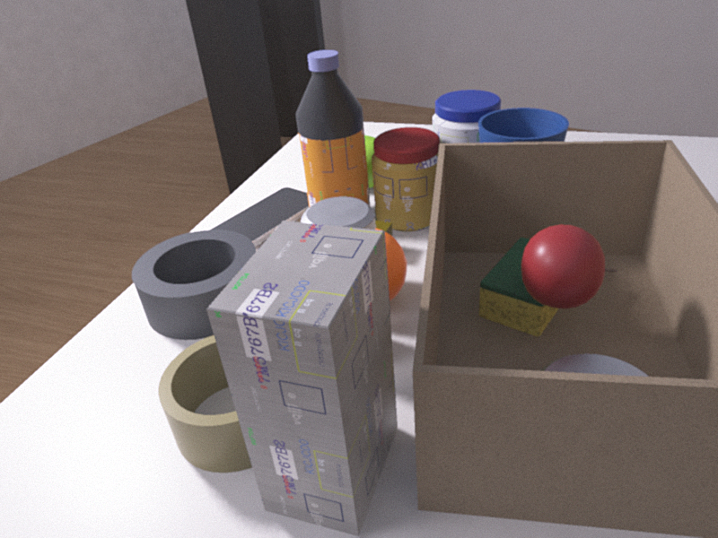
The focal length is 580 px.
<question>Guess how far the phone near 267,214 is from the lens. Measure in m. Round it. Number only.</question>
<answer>0.69</answer>
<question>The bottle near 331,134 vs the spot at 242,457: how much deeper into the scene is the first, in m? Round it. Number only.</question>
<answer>0.19</answer>
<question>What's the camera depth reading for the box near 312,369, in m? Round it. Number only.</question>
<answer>0.28</answer>
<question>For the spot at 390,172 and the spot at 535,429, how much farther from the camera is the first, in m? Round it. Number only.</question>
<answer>0.30</answer>
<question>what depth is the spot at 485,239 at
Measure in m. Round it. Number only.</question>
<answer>0.58</answer>
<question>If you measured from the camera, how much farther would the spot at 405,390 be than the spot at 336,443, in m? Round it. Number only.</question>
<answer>0.14</answer>
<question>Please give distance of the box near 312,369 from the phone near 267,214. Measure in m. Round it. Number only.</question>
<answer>0.43</answer>
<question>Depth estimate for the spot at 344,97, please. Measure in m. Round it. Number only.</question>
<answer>0.58</answer>
